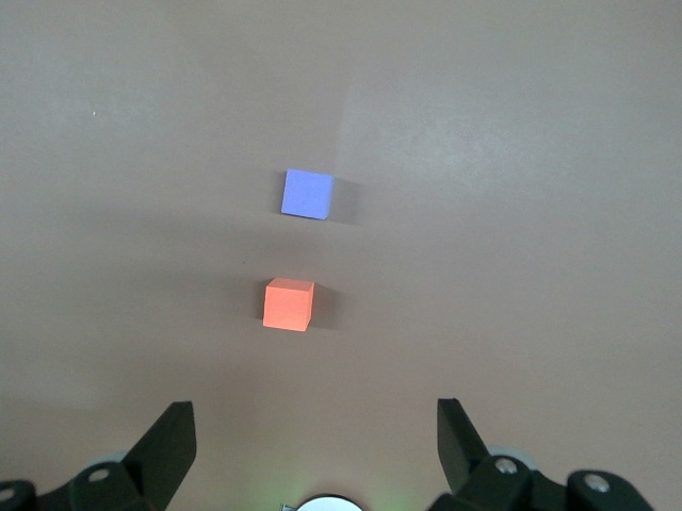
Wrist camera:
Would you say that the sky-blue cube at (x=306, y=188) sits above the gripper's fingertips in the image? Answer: yes
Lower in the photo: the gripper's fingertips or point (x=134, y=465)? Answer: point (x=134, y=465)
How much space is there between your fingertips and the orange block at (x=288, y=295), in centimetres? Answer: around 43 centimetres
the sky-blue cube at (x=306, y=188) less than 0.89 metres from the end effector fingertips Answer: yes
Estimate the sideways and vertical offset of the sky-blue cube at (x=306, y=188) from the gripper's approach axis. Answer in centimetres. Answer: 4 centimetres to the left; 11 centimetres up
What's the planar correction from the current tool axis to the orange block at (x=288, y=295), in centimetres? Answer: 6 centimetres to the left; 4 centimetres down
